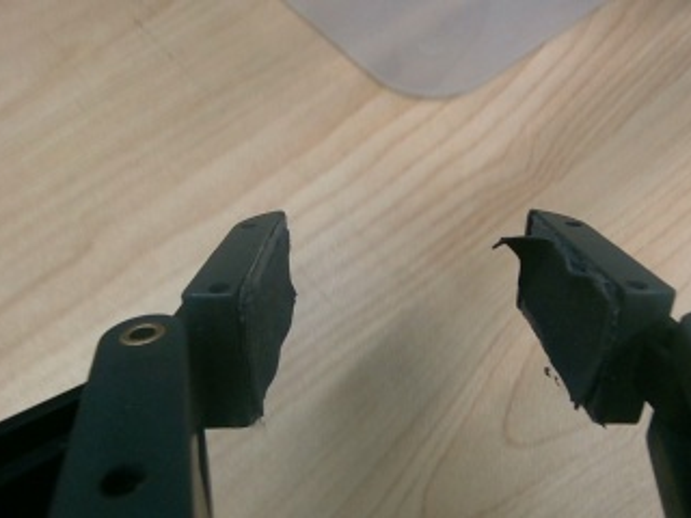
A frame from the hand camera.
(1) The point @ column 435, row 42 — depth, in millimeters?
Solution: 185 mm.
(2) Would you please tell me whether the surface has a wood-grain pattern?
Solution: Yes, it does.
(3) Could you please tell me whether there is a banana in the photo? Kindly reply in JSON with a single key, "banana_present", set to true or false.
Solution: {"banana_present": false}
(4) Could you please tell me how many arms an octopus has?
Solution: An octopus has eight arms.
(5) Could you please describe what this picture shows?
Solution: Two dark gripper fingers with worn, peeling pads are held open above a light wood-grain surface, with part of a flat grey item with a rounded corner at the top.
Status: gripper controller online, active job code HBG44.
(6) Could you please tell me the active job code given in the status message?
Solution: It's HBG44.
